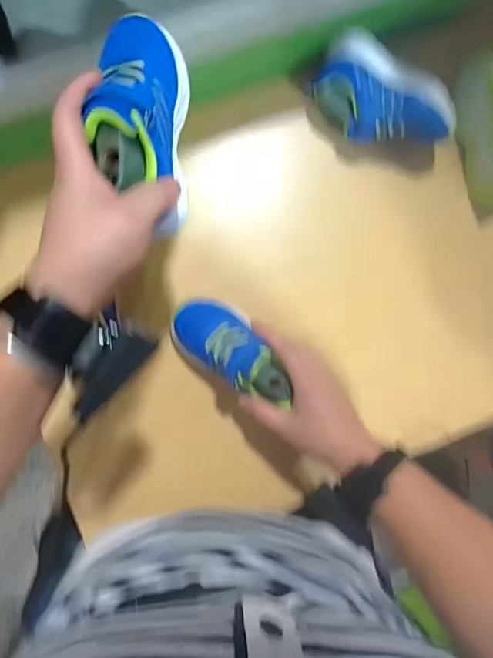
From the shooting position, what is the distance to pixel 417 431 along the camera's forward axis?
21.01 inches

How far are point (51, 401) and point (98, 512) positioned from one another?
0.834ft

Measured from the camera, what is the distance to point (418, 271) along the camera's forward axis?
21.56 inches

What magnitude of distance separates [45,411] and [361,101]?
0.436 m

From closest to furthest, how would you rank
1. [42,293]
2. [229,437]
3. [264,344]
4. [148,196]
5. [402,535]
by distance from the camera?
[42,293] → [148,196] → [402,535] → [264,344] → [229,437]

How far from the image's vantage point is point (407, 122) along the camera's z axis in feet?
1.599

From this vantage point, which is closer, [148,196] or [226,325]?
[148,196]

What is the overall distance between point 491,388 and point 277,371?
0.965ft

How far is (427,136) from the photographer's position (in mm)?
494

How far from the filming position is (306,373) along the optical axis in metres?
0.432

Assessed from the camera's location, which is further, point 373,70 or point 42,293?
point 373,70

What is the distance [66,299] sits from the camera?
26.4cm

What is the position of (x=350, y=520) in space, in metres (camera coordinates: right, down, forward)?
(0.102, 0.189, 0.438)

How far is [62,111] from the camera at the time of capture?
0.946 ft

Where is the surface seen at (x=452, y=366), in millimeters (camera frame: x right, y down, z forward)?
(257, 47, 553)

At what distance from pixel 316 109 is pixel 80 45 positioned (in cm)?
25.3

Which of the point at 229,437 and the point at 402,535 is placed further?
the point at 229,437

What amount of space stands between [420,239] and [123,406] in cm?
40.3

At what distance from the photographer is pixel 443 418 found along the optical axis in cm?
53.6

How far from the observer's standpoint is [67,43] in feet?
1.277

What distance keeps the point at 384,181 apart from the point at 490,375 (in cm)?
27.3

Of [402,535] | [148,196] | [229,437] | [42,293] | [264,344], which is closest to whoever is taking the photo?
[42,293]

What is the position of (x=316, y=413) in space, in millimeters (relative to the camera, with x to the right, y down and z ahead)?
(67, 80, 423)
